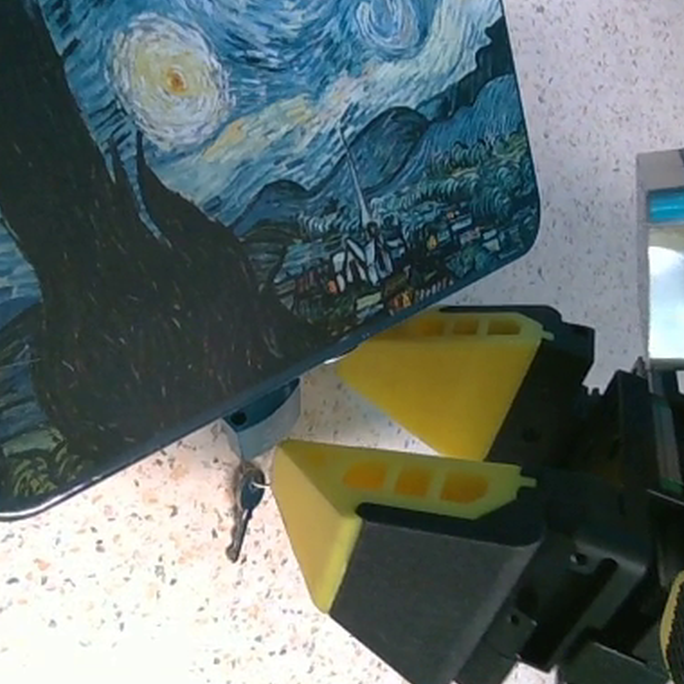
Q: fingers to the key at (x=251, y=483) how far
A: 13.7 centimeters.
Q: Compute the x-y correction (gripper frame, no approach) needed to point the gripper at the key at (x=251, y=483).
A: 2.1 centimeters left, then 7.0 centimeters down.
